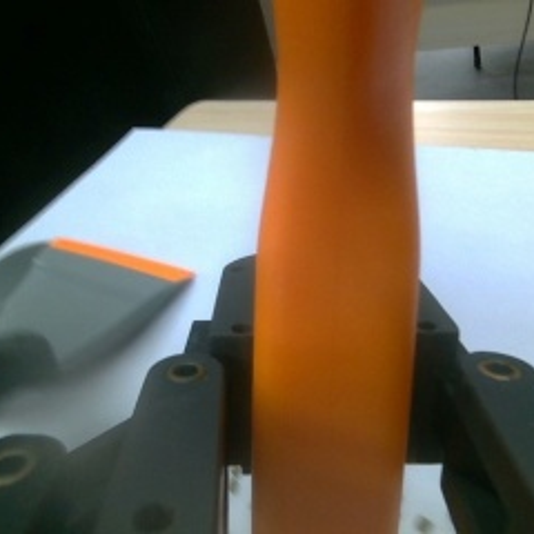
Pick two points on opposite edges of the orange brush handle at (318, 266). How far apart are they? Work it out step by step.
Real span: about 2.3 cm
Edges: (259, 265), (417, 268)
Span in the image = sqrt((417 - 259)^2 + (268 - 265)^2) = 158 px
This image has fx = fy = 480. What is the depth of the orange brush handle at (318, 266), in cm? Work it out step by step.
Distance = focal length * real span / span in the image = 480 * 2.3 / 158 = 7.0 cm
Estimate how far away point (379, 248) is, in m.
0.068
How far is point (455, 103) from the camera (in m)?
0.442
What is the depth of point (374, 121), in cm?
6.6
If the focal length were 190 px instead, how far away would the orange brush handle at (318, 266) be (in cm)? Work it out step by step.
Distance = focal length * real span / span in the image = 190 * 2.3 / 158 = 2.8 cm
